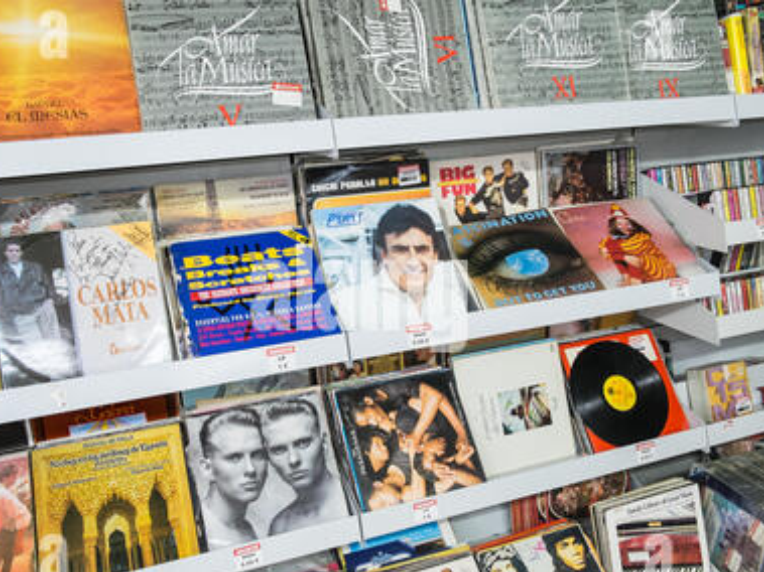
<question>Pick the nearer of the album cover near (x=77, y=303) and the pink album cover near (x=627, y=242).</question>
<answer>album cover</answer>
<question>Find the distance between the album cover near (x=77, y=303) and the yellow album cover near (x=111, y=506). [metres] Just the number.</question>
<answer>0.39</answer>
<question>I need to know which is nearer the camera, the yellow album cover near (x=111, y=506) or point (x=678, y=168).</question>
<answer>yellow album cover near (x=111, y=506)</answer>
